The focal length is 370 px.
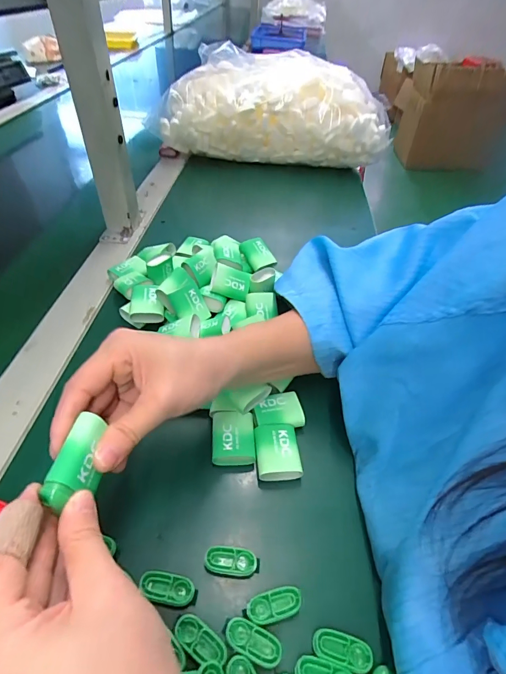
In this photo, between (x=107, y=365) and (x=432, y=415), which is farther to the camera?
(x=432, y=415)

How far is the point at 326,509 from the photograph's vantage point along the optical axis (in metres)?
0.28

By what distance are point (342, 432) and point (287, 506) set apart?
0.08 meters

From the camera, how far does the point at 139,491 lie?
0.29 meters

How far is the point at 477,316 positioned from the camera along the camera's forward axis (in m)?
0.23

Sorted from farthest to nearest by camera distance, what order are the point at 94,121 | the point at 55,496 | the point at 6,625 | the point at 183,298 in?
the point at 94,121, the point at 183,298, the point at 55,496, the point at 6,625

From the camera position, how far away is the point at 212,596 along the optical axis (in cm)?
24.3

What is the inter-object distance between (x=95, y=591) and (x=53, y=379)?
0.24 m

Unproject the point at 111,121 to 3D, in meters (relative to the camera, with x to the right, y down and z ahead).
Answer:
(-0.170, -0.260, 0.448)

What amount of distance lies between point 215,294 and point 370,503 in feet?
0.83

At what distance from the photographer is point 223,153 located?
71.6 cm

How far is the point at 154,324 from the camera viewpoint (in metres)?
0.39

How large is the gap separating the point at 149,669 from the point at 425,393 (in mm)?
212

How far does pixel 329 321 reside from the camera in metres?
0.31

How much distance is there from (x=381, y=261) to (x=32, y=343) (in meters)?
0.35

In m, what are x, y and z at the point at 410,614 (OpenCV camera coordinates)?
(0.085, 0.150, 0.201)

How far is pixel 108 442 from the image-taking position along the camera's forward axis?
0.21 meters

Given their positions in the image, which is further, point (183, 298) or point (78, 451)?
point (183, 298)

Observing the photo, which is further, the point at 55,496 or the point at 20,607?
the point at 55,496

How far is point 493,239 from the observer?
0.24m

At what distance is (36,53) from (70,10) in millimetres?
1225

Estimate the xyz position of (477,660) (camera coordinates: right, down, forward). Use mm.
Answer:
(113, 162, 187)

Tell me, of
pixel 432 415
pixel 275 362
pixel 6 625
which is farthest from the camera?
pixel 275 362
